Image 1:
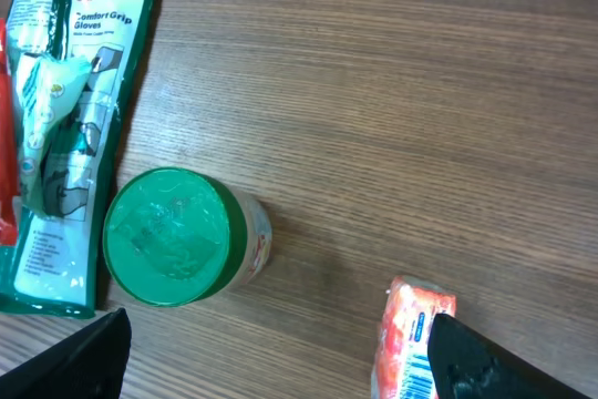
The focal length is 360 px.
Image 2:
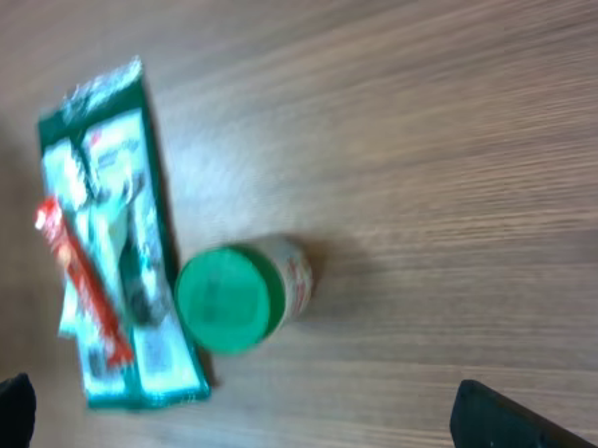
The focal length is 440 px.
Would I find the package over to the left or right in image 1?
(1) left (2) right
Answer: (2) right
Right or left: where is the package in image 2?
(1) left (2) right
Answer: (1) left
